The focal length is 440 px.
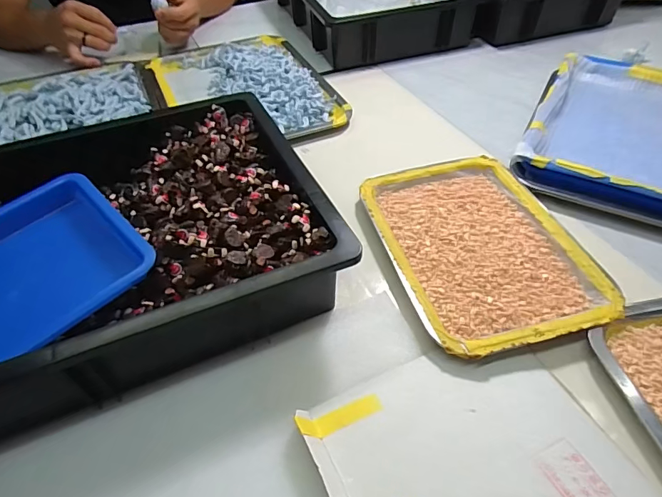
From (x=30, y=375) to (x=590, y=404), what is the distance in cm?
42.3

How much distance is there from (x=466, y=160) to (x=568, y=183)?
122 mm

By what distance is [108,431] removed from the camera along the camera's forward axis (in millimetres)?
337

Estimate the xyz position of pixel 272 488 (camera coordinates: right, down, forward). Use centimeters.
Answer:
(-4.2, 17.5, 31.7)

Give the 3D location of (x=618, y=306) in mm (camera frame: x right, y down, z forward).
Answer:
(260, 53, 394)

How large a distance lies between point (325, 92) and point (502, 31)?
15.29 inches

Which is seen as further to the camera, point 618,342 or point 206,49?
point 206,49

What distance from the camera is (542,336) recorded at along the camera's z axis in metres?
0.375

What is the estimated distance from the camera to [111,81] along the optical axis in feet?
2.486

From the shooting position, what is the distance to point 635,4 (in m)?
0.972

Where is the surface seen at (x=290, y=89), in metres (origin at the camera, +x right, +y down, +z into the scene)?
(-0.064, -0.252, 0.691)

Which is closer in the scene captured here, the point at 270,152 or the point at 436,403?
the point at 436,403

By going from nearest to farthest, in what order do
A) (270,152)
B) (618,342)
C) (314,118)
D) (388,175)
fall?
(618,342)
(270,152)
(388,175)
(314,118)

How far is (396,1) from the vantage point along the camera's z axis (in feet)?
3.000

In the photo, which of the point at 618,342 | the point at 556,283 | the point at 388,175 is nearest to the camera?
the point at 618,342

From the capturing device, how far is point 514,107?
0.688 m

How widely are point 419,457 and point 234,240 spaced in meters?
0.236

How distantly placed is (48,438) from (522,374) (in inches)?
15.13

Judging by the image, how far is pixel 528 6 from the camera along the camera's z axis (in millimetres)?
794

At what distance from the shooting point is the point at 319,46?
2.680 ft

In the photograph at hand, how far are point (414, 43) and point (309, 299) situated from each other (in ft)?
1.951

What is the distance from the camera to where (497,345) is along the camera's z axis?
0.370m
